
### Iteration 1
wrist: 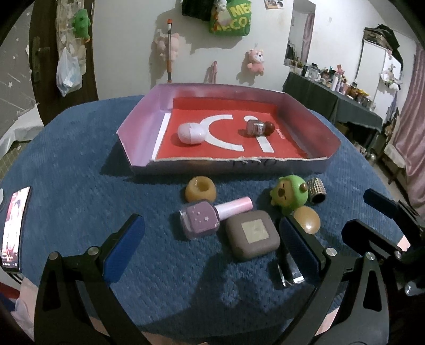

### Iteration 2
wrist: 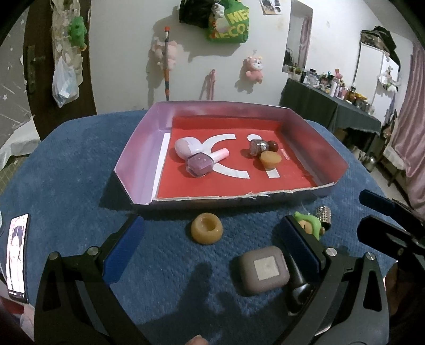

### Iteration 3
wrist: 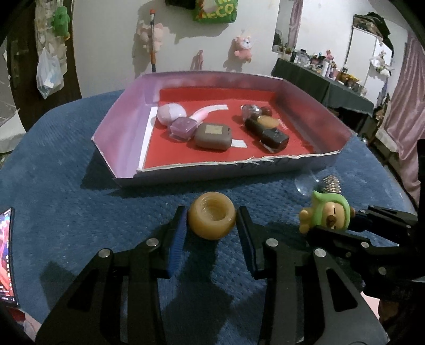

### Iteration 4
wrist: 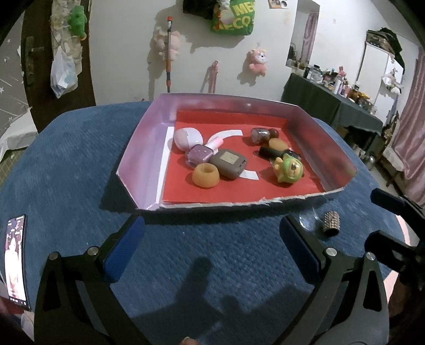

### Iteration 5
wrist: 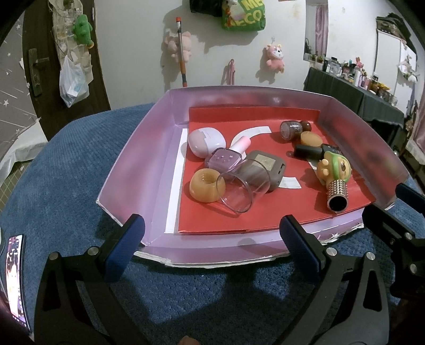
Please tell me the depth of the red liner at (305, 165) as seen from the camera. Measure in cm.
18.1 cm
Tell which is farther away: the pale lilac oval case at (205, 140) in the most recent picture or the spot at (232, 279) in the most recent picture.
the pale lilac oval case at (205, 140) in the most recent picture
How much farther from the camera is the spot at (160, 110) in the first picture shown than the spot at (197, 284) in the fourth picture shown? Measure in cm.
20.6 cm
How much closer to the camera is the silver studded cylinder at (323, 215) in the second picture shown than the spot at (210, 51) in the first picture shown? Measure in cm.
84.0 cm
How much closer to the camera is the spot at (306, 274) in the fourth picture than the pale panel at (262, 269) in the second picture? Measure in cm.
6.2 cm
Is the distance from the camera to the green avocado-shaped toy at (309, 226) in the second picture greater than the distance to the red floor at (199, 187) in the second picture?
nope
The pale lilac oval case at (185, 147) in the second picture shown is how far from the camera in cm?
24.5 cm
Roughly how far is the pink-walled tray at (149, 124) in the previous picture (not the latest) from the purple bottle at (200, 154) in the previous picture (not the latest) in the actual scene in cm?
9.0 cm
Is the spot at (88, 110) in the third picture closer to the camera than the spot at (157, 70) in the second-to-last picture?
yep
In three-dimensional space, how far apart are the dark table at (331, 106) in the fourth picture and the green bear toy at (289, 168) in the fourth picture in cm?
107.4 cm
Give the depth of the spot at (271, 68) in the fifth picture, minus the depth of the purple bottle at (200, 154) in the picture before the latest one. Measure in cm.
76.3 cm
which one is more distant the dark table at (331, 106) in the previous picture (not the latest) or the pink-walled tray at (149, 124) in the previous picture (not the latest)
the dark table
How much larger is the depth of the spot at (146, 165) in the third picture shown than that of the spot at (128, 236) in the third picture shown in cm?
5.4 cm
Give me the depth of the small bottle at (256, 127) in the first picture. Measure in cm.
27.3 cm
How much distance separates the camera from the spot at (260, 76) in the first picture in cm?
119.7 cm
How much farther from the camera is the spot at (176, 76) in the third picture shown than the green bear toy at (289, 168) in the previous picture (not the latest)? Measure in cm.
5.1 cm
